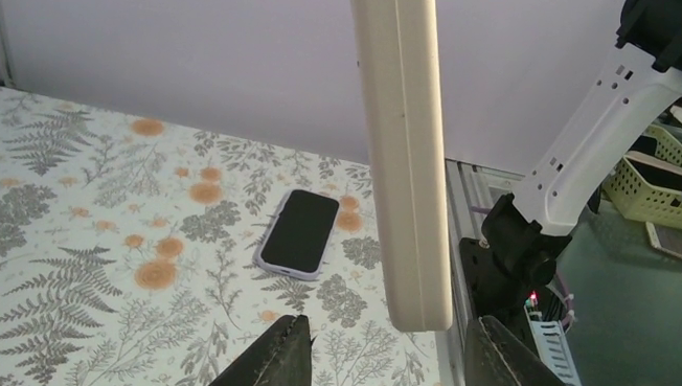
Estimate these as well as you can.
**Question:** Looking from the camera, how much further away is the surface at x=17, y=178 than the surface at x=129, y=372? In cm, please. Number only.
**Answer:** 15.2

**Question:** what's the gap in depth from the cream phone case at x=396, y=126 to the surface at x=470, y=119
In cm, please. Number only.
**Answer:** 70.1

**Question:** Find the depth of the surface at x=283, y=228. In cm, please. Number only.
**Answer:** 58.8

